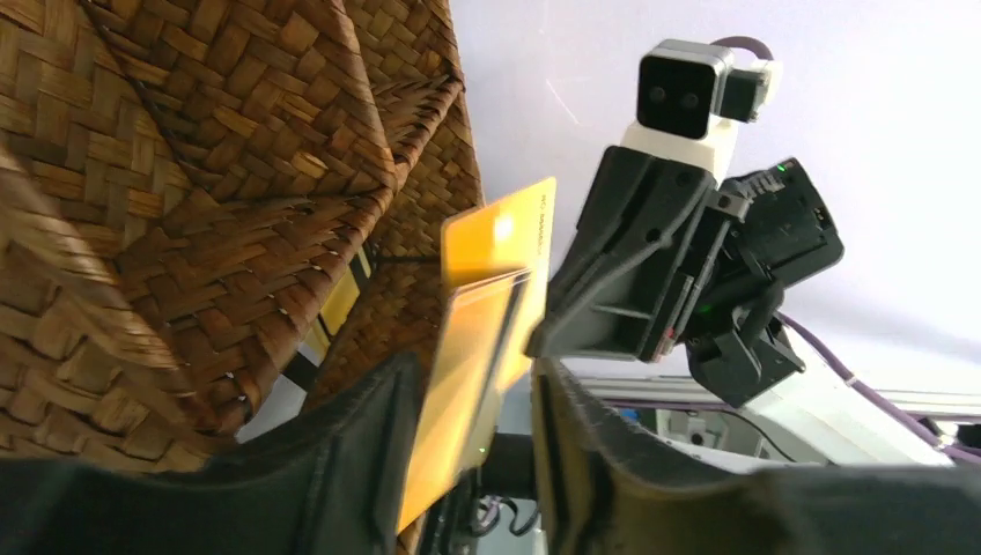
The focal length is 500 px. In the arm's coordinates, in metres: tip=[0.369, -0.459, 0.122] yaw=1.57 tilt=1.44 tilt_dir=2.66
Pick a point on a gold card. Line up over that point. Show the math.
Gold card: pixel (499, 236)
Spot straight below the gripper: (446, 362)
Offset right in the image ≈ 0.004 m
Offset up in the image ≈ 0.039 m
Image right, in the arm's axes = (cos(yaw), sin(yaw)) = (cos(1.57), sin(1.57)) = (0.001, 1.000)
Image up, in the arm's axes = (-sin(yaw), cos(yaw)) = (-1.000, 0.001)
Move = offset right × image right + offset up × image up = 0.004 × (0.001, 1.000) + 0.039 × (-1.000, 0.001) = (-0.039, 0.004) m
New position = tip + move = (0.369, -0.459) + (-0.039, 0.004) = (0.330, -0.455) m
Length of the move = √((-0.039)² + 0.004²) = 0.039 m
Lined up already (within 0.02 m)? 0.039 ≥ 0.02, so no
